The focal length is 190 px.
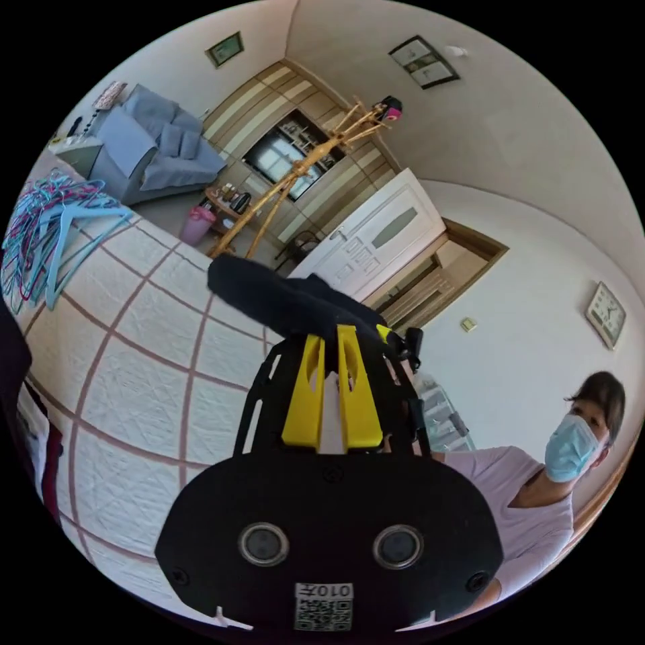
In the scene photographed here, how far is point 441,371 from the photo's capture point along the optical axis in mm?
1199

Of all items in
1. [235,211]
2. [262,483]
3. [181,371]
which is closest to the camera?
[262,483]

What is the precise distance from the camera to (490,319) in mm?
1077

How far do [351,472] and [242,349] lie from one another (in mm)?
482

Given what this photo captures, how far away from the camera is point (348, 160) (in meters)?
2.473

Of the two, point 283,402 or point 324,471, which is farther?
point 283,402

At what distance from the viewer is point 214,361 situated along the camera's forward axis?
384 mm

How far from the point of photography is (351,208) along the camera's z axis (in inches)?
118.34

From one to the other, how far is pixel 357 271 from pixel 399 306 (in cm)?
168.4

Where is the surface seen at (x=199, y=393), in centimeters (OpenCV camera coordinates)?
(-24.6, 12.5, 31.0)

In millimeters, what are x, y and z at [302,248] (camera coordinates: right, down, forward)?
(-293, -1079, 2381)

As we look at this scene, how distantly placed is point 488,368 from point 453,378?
26.4 centimetres

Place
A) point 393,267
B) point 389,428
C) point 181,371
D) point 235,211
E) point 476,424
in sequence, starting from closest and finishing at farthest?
point 389,428 → point 181,371 → point 476,424 → point 235,211 → point 393,267

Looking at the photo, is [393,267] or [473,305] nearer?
[473,305]

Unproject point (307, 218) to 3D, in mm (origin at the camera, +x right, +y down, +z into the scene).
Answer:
(-310, -1998, 3054)

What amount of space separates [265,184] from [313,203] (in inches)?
35.89

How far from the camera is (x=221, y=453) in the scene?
0.871 feet

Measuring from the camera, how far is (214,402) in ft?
1.063

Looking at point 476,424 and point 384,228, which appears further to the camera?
point 384,228

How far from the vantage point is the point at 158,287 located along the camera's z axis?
0.356m

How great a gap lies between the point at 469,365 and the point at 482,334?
0.836ft

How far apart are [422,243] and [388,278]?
60.5cm

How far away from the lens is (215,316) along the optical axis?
0.468 meters
